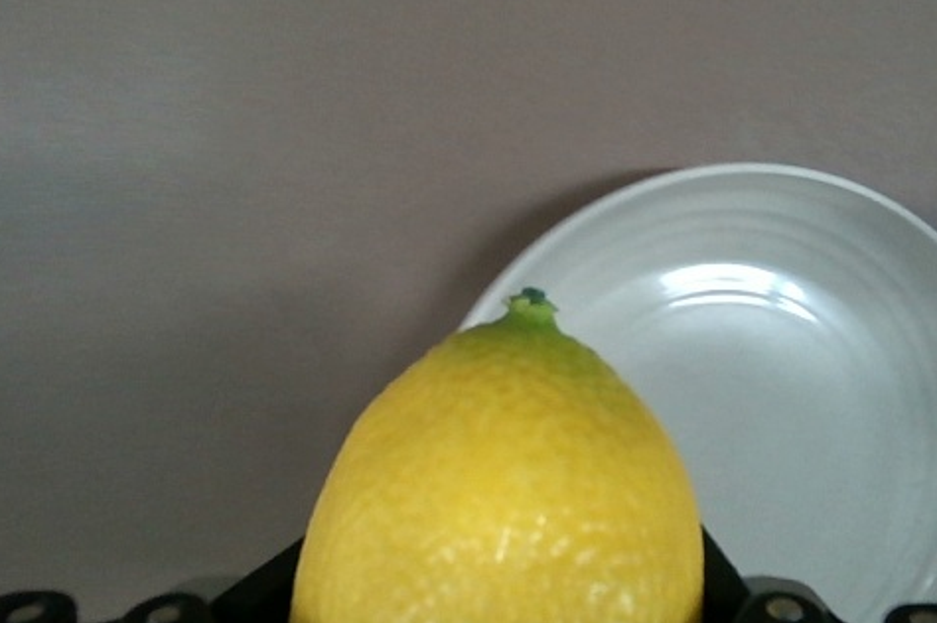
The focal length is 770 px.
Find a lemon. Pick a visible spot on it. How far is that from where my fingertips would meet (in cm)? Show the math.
Where the fingertips would meet: at (516, 545), depth: about 16.4 cm
Lemon: at (500, 523), depth: about 9.7 cm
Ahead = object depth - fingertip depth = 9.7 - 16.4 = -6.7 cm
Right of the fingertips: about 0.2 cm
Down from the fingertips: about -2.8 cm
Total distance = sqrt(ahead^2 + right^2 + down^2) = sqrt((-6.7)^2 + 0.2^2 + (-2.8)^2) = 7.3 cm
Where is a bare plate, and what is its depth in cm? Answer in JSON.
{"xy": [817, 385], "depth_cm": 24.8}
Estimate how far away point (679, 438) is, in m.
0.241
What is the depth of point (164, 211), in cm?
21.8
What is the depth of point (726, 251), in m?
0.237
